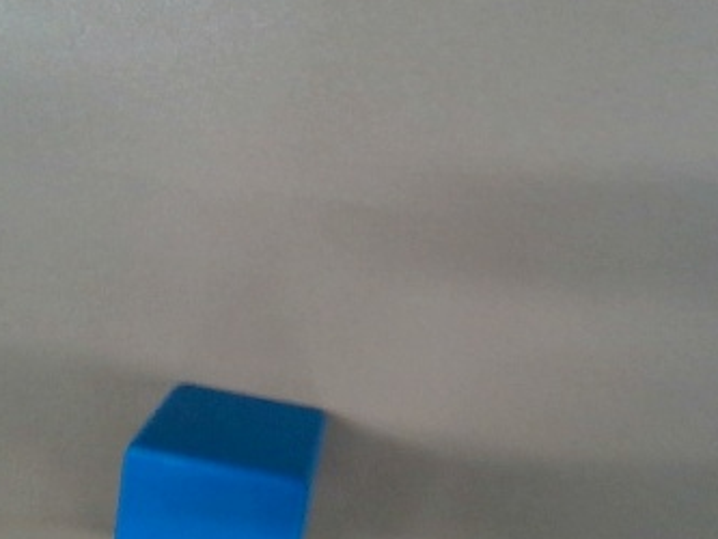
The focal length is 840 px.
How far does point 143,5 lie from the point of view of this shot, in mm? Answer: 219 millimetres
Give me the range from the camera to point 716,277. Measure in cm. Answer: 22.8 centimetres
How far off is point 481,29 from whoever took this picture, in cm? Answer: 21.6 centimetres
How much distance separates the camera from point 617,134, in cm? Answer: 22.0 centimetres
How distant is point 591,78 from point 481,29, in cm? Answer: 3.1 centimetres
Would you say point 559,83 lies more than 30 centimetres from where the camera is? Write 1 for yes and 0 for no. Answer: 0
